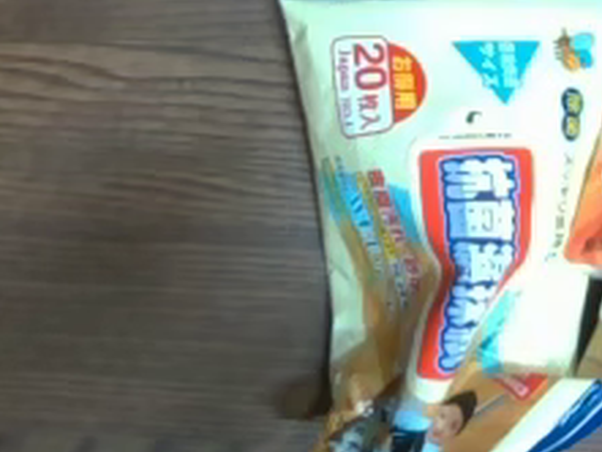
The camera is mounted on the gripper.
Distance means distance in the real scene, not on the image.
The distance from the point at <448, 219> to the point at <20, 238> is 175 millimeters.
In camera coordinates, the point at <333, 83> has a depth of 331 millimeters.
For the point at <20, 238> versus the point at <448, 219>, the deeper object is the point at <20, 238>.
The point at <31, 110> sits 363 millimeters from the camera.
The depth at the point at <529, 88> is 325 millimeters.
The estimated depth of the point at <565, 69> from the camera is 328 millimeters.
